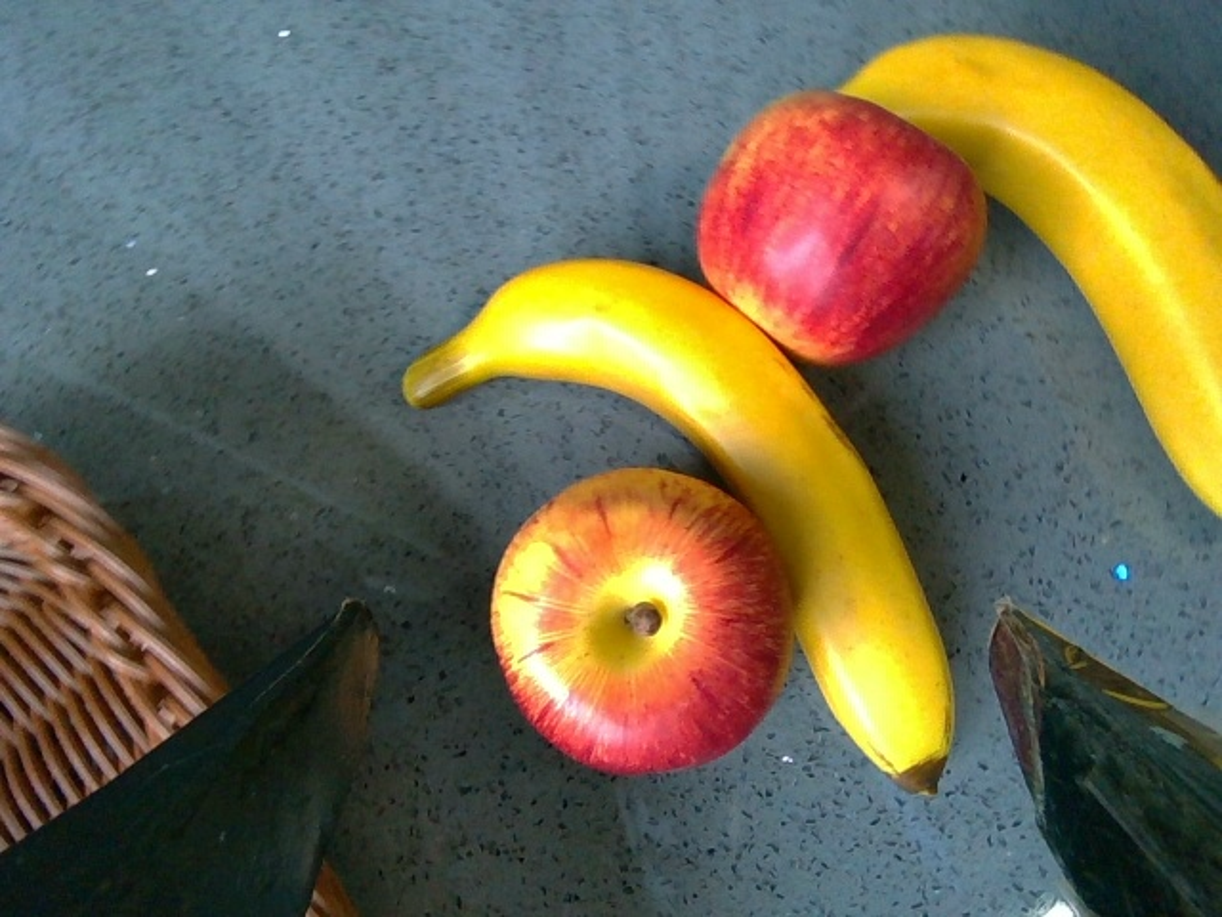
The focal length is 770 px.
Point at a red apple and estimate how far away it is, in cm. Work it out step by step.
Location: (642, 629)
Endpoints: (617, 470), (667, 769)
Apparent size = √((667 - 617)² + (769 - 470)²) = 303 px
Physical size ≈ 7.0 cm
Depth = focal length · physical size / apparent size = 770 · 7.0 / 303 = 17.8 cm
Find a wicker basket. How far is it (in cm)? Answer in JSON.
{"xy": [73, 698], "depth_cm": 22.1}
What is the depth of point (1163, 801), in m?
0.071
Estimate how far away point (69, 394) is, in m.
0.269
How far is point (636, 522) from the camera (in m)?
0.174
